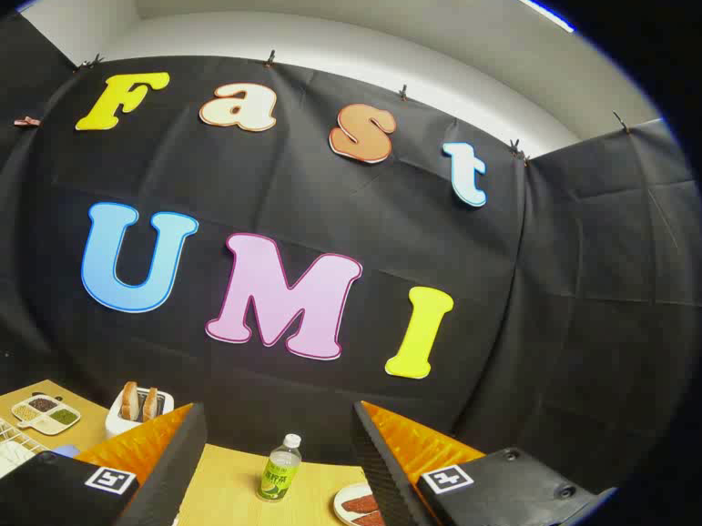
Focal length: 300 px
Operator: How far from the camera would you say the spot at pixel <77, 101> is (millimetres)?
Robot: The camera is 555 mm from the spot at pixel <77, 101>.
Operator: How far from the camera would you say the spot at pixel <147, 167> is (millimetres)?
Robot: The camera is 639 mm from the spot at pixel <147, 167>.
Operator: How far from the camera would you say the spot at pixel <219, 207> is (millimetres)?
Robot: The camera is 692 mm from the spot at pixel <219, 207>.
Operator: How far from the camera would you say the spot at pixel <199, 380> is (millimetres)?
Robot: The camera is 635 mm from the spot at pixel <199, 380>.
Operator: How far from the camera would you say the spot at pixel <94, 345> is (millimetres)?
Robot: The camera is 552 mm from the spot at pixel <94, 345>.
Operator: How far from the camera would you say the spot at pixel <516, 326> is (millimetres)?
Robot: The camera is 927 mm from the spot at pixel <516, 326>.
